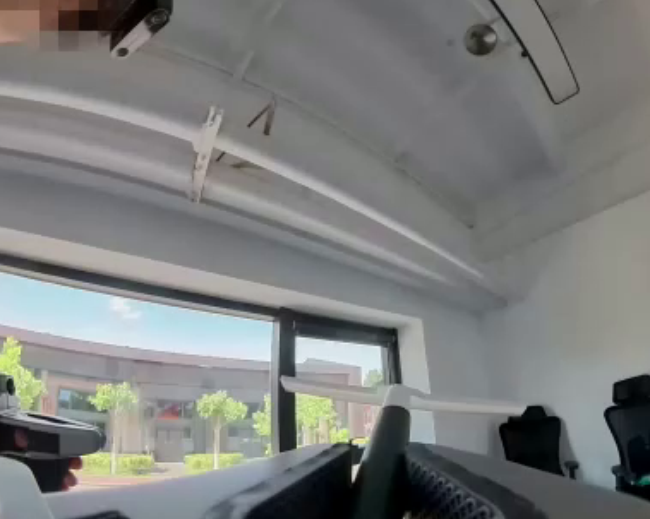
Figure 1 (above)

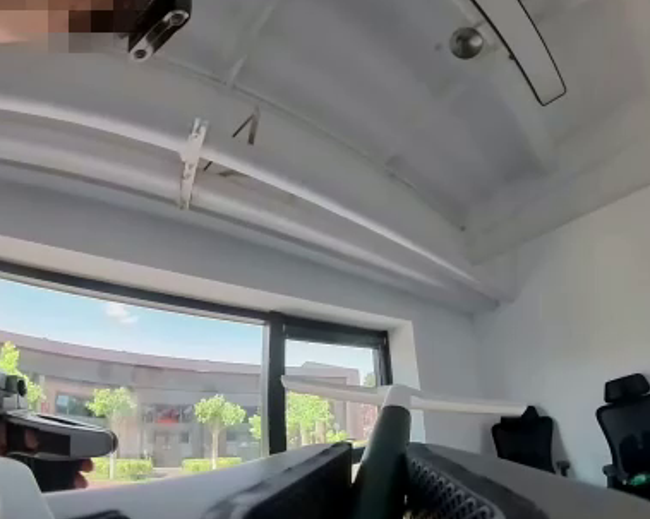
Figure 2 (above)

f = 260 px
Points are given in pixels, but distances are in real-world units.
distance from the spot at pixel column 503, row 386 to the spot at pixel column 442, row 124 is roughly eight feet
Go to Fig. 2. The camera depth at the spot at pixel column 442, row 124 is seven feet.
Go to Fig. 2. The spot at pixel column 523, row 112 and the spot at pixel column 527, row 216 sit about three feet from each other.
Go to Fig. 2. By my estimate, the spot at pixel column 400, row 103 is six feet from the camera.
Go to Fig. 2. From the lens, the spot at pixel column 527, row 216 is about seven feet away.
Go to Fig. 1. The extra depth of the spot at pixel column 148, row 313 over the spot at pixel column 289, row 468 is four feet.
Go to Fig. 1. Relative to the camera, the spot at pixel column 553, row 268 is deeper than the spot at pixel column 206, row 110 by three feet.
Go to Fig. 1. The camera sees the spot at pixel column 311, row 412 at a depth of five feet.
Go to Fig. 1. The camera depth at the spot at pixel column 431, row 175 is eight feet.
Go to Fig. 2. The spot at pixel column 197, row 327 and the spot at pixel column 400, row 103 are seven feet apart.
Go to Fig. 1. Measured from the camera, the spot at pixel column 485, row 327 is seven feet away.
